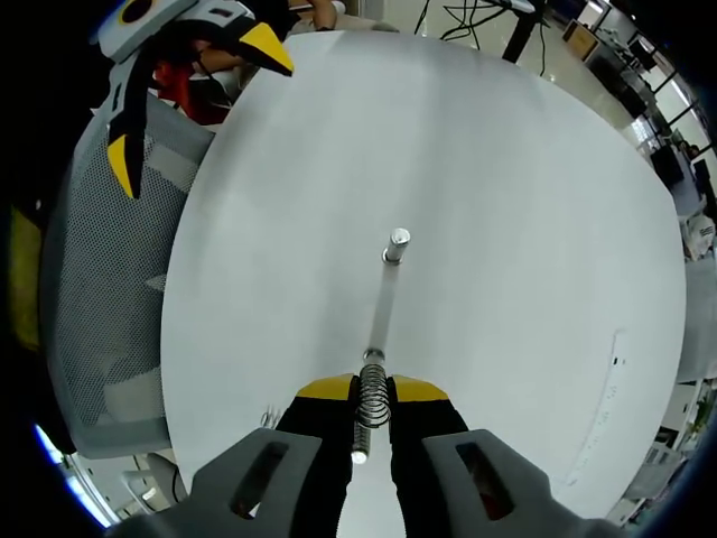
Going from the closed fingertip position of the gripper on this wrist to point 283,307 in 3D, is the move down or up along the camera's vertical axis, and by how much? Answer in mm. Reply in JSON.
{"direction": "up", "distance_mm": 33}

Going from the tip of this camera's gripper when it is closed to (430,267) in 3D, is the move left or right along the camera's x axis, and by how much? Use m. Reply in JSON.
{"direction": "right", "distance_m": 0.048}

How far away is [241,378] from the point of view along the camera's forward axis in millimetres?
184

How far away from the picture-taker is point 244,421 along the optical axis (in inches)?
6.99

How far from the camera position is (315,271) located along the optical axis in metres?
0.20

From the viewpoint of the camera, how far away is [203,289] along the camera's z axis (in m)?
0.20

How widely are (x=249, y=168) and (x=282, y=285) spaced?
134mm

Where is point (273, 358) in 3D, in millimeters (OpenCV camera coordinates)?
(-82, 74, 187)

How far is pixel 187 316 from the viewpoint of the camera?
192 mm

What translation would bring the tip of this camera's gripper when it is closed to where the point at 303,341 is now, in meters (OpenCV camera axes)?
(-0.059, -0.005, 0.063)

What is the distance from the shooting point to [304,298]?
0.19 metres

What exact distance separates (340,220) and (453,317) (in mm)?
128

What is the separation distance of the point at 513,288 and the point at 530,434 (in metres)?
0.17

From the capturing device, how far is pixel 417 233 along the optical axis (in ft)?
0.65

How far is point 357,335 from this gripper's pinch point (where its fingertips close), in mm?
65

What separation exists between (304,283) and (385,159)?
13.8 cm

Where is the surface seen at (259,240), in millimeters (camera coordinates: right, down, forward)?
(-100, -31, 201)

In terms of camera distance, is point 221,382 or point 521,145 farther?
point 521,145

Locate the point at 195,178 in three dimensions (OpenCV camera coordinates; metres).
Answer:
(-0.209, -0.115, 0.214)

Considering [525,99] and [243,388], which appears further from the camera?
[525,99]

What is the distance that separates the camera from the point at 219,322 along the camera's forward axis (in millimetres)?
191

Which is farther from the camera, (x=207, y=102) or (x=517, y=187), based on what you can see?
(x=207, y=102)

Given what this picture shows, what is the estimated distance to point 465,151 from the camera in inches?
8.29

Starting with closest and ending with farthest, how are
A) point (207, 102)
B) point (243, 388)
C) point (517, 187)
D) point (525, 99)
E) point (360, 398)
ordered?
point (360, 398)
point (243, 388)
point (517, 187)
point (525, 99)
point (207, 102)

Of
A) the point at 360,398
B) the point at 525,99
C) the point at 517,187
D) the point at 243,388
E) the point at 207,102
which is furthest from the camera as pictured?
the point at 207,102

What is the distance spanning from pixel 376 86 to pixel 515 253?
9.81 inches

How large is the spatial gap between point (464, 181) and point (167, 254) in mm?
355
